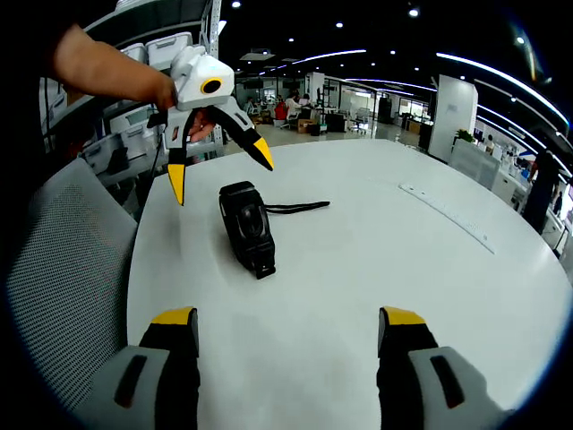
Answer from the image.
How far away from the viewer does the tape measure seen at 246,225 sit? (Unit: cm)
Depth: 19.3 cm.

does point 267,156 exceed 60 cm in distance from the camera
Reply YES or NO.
NO

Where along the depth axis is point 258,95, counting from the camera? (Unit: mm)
Its depth is about 5221 mm.

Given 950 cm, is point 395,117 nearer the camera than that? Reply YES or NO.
YES

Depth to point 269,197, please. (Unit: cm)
Its depth is about 35.8 cm.

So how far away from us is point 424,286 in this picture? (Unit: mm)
186 mm or so.

